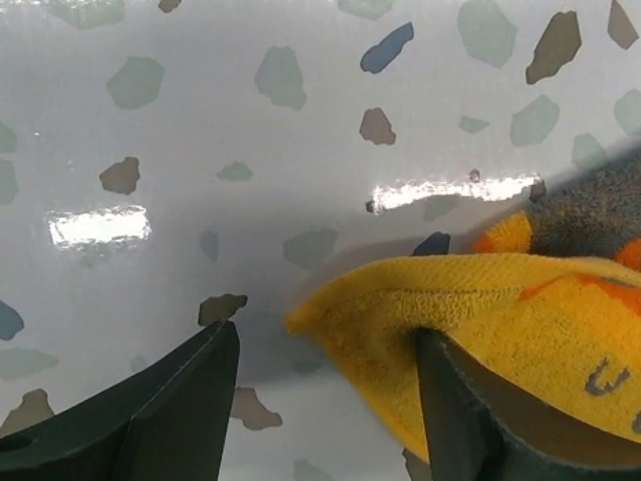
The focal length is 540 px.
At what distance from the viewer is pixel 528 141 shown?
0.148 metres

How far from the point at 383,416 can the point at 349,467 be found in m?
0.025

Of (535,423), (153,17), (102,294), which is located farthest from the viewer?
(102,294)

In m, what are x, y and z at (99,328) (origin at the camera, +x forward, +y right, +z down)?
(0.152, -0.061, 0.025)

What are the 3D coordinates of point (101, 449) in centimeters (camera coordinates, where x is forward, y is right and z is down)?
(7.0, -2.8, 2.7)

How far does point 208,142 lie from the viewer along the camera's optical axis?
0.455ft

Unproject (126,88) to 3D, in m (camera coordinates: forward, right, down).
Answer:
(0.132, -0.047, -0.037)

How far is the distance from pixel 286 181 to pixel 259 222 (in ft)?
0.044

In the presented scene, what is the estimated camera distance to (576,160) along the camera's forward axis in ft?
0.498

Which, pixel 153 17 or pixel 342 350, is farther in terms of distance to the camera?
pixel 342 350

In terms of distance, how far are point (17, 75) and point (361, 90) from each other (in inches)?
3.22

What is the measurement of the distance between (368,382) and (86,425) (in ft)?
0.319

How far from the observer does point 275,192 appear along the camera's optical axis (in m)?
0.145

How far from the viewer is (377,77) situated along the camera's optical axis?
0.138 metres

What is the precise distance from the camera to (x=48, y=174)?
0.450 ft

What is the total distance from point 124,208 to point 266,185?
0.121 feet

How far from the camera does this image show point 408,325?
0.150 metres

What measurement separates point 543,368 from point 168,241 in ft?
0.395

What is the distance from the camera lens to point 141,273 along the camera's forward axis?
0.148 meters

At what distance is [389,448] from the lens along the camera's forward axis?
179 millimetres

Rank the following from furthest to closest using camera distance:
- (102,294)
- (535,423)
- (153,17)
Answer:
(102,294)
(153,17)
(535,423)

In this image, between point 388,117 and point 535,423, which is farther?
point 388,117

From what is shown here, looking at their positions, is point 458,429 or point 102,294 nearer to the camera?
point 458,429
